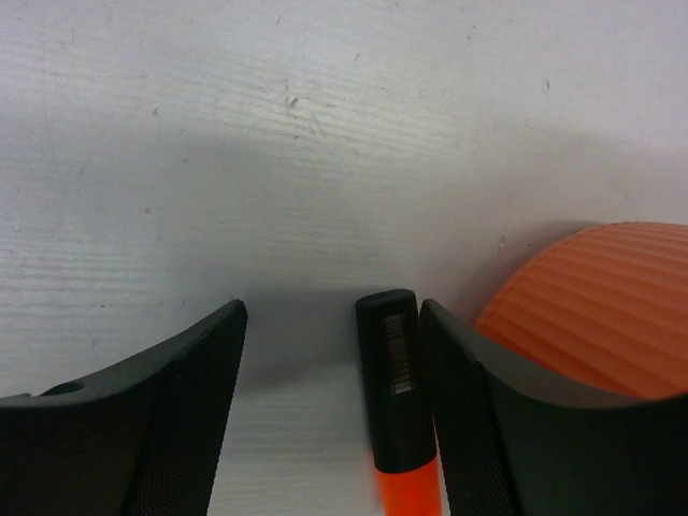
The distance from the camera to the surface at (x=94, y=118) is 12.7 cm.
In the real scene, the surface at (x=94, y=118) and the surface at (x=492, y=358) are separated by 13.2 cm, point to point.
The camera sees the surface at (x=198, y=30) at a depth of 12.9 cm.
Of the two, the surface at (x=386, y=181) and the surface at (x=492, y=358), the one nearest the camera is the surface at (x=492, y=358).
The 3D distance between the surface at (x=507, y=104) and the surface at (x=386, y=181) comes to 5.7 cm.
The range from the camera to the surface at (x=507, y=104) is 16.2 cm.
The surface at (x=269, y=373) is at a depth of 16.0 cm.
From the lens, the surface at (x=591, y=70) is about 16.9 cm away.
